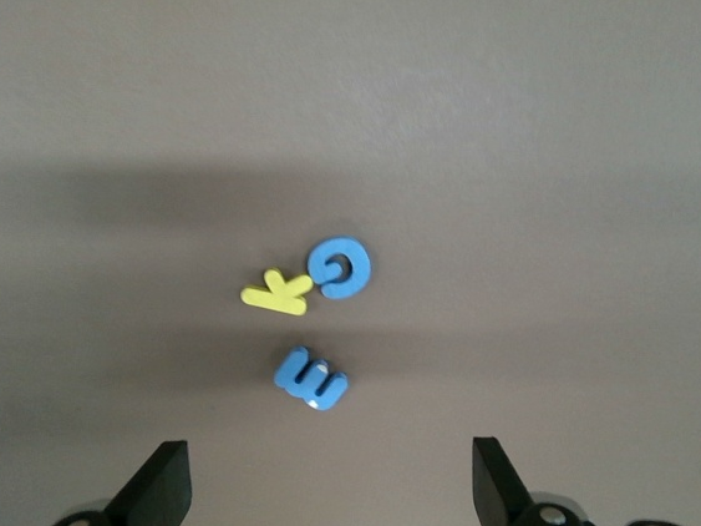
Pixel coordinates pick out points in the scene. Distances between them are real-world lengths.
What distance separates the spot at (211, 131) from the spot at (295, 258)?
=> 0.075 m
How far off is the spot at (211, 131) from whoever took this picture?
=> 0.235 m
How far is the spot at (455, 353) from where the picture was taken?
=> 0.272 m
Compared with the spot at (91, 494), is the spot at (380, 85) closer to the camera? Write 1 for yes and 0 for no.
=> 1
